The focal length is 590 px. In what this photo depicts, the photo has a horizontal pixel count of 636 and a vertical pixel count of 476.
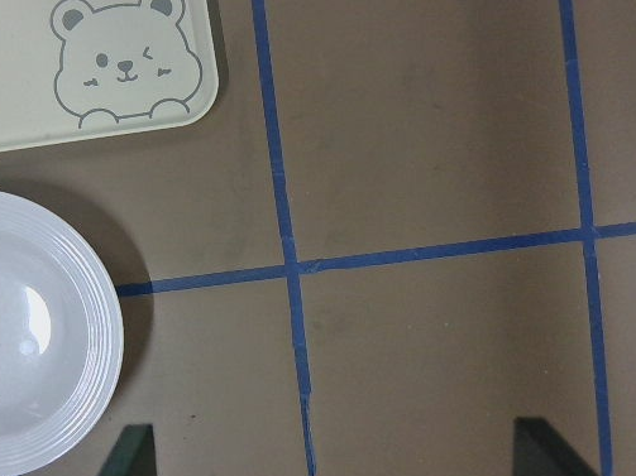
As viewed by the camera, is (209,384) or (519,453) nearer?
(519,453)

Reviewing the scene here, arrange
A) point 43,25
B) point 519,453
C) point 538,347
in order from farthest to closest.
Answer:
point 538,347 → point 43,25 → point 519,453

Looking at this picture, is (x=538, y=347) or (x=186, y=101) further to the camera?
(x=538, y=347)

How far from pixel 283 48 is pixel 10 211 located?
242 millimetres

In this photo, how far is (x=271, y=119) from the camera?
0.46 m

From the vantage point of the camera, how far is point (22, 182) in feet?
1.50

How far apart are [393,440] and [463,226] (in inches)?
7.26

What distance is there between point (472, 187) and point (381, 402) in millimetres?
189

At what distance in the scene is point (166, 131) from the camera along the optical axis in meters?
0.46

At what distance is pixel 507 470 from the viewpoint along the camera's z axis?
50.0 cm

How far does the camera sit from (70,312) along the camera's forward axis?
1.485 ft

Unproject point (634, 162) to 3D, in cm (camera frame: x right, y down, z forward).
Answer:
(25.0, -6.0, 47.7)

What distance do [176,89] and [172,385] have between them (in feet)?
0.79

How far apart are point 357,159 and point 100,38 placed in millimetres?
221

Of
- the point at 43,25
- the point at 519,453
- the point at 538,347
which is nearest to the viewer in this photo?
the point at 519,453

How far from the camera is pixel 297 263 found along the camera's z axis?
0.47 metres

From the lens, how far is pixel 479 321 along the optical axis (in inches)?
19.09

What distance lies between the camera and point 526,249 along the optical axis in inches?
18.92

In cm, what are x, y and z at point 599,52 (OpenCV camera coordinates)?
(22.0, -14.5, 46.7)

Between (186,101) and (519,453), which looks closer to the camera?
(519,453)

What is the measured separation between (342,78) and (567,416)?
1.084 feet

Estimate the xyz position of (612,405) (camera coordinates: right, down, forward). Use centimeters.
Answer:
(24.1, 13.8, 49.8)

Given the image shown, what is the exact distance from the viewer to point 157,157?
45.9 centimetres
